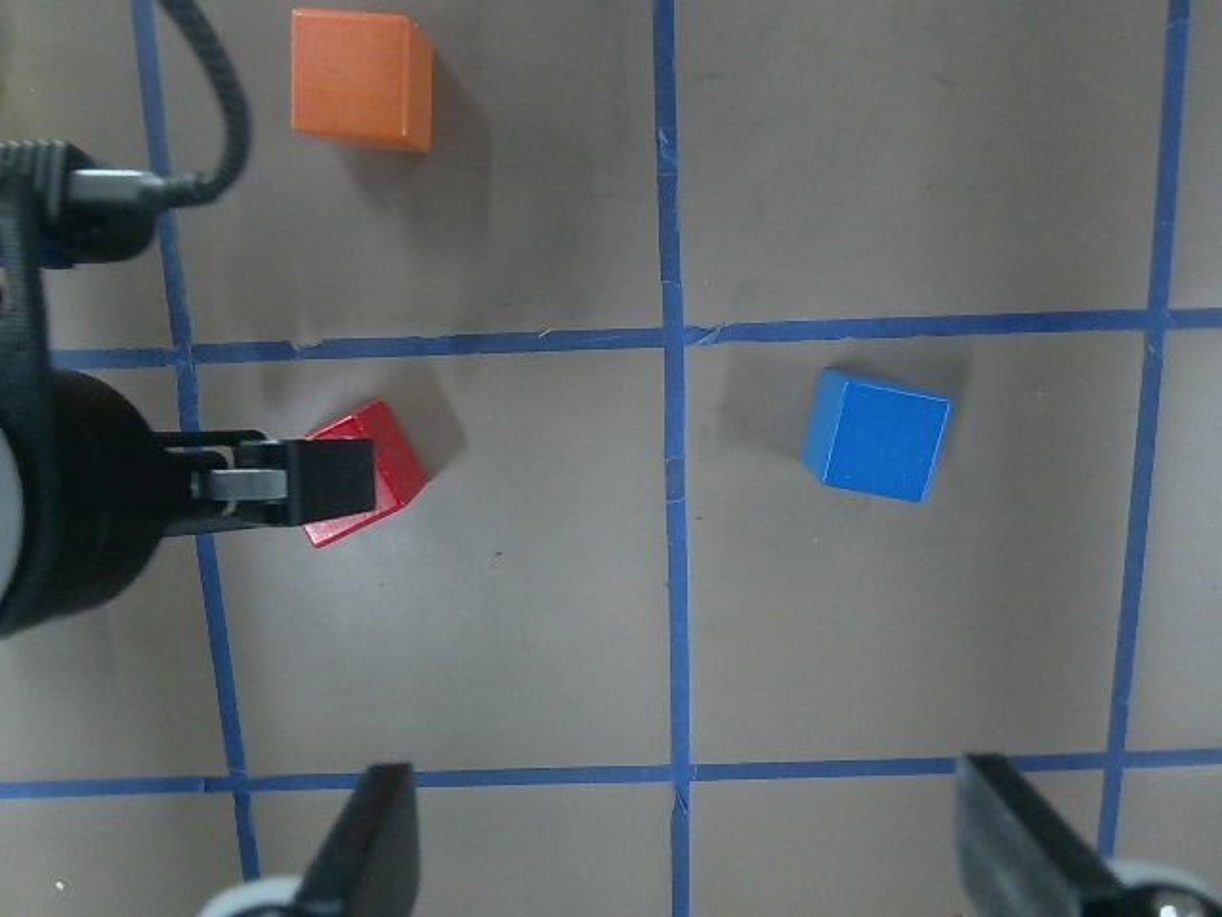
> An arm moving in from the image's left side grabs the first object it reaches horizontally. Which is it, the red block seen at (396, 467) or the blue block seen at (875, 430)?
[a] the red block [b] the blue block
a
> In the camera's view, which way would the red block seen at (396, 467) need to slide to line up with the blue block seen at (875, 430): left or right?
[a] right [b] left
a
